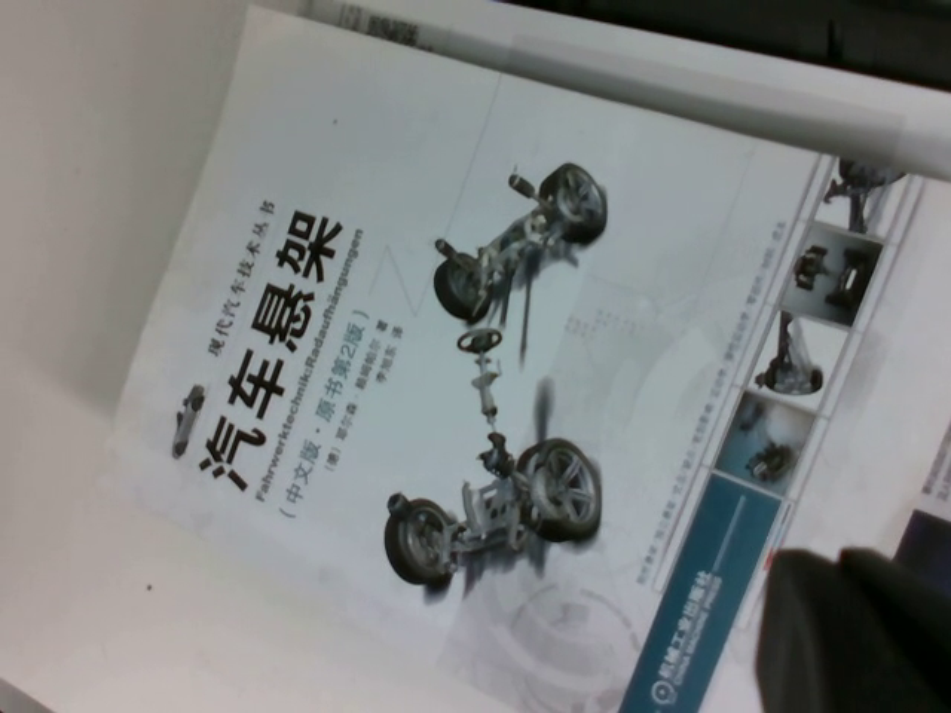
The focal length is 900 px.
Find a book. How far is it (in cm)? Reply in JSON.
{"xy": [510, 357], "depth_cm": 29.6}
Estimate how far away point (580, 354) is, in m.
0.288
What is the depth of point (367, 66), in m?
0.319
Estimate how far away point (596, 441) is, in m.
0.284
